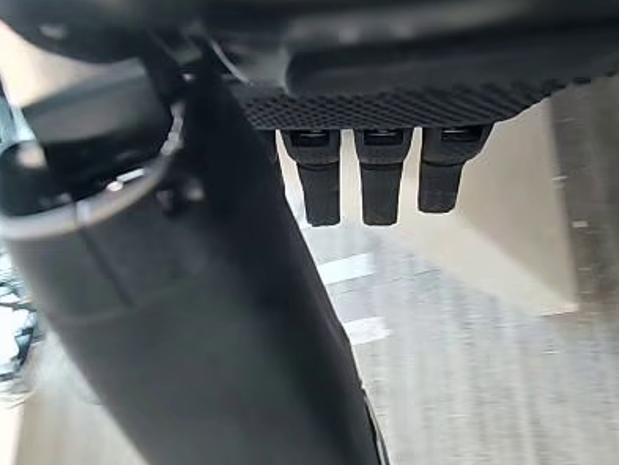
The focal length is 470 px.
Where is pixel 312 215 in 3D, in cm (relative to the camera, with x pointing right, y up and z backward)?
(0.1, 0.5, -15.6)

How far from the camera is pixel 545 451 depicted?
0.593m

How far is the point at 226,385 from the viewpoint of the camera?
0.063 meters

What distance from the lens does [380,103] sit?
0.087 meters

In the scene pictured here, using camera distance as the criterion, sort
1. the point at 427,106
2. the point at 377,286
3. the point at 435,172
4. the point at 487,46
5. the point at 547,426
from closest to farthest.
the point at 487,46
the point at 427,106
the point at 435,172
the point at 547,426
the point at 377,286

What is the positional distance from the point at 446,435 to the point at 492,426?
7.4 cm

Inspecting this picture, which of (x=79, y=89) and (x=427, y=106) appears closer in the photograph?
(x=79, y=89)

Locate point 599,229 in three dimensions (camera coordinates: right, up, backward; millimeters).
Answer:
(390, 4, -613)

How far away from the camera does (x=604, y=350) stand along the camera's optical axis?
57.7cm

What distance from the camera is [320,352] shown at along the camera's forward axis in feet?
0.222

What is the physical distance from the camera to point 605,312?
0.585m

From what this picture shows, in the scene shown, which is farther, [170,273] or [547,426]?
[547,426]

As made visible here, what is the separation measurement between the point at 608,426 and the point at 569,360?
9.0cm

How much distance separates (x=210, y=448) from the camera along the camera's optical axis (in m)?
0.067

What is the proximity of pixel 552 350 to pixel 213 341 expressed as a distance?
0.671 meters

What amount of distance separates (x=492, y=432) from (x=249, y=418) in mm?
690

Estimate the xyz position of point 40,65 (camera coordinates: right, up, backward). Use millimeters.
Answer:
(-30, 18, -56)

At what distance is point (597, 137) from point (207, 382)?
2.392 feet

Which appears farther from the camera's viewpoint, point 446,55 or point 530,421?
point 530,421

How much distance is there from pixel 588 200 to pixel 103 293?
707 mm

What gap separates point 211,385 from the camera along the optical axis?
6.2 centimetres

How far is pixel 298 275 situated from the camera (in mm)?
65

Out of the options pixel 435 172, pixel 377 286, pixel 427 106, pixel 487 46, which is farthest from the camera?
pixel 377 286
